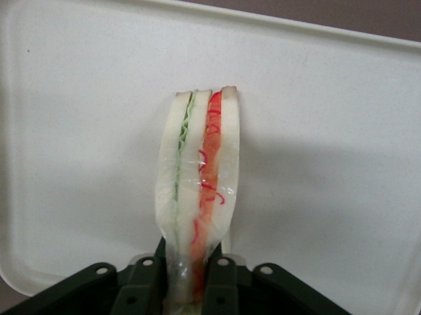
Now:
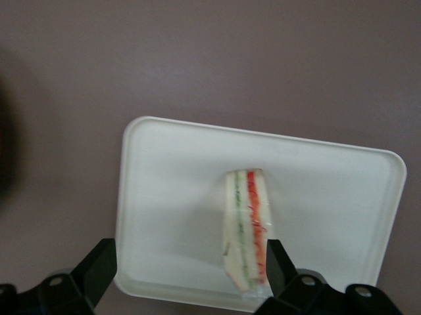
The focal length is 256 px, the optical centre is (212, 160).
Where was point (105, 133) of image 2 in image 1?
out of view
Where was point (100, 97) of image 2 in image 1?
out of view
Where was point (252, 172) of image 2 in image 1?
[219, 94]
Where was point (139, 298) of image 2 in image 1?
hidden
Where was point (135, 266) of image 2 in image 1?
[33, 249]
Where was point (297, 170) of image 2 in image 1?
[304, 94]
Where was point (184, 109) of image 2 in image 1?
out of view
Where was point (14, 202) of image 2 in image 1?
out of view
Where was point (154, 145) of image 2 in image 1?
[45, 41]
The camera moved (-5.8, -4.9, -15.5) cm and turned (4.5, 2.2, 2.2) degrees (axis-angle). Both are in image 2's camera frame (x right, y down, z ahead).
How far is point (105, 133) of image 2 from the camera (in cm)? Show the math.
Same point in image 1: out of view, so can't triangulate
Depth by eye ~ 34.7 cm
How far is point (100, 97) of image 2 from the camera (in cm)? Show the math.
Same point in image 1: out of view, so can't triangulate
Depth by eye ~ 34.0 cm
